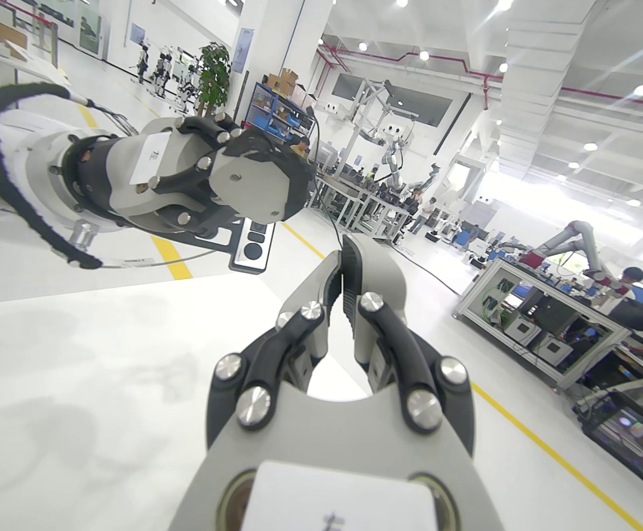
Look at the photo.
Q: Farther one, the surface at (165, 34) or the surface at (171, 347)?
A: Of the surface at (165, 34) and the surface at (171, 347), the more remote from the camera is the surface at (165, 34).
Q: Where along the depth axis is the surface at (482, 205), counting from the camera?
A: The surface at (482, 205) appears at a camera distance of 6.34 meters.
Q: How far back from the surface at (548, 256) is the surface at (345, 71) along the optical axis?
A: The depth of the surface at (345, 71) exceeds that of the surface at (548, 256) by 3.76 meters.
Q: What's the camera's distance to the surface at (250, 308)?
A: The distance from the camera to the surface at (250, 308) is 0.52 meters.
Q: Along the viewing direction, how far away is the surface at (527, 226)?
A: The surface at (527, 226) has a depth from the camera of 5.74 meters.
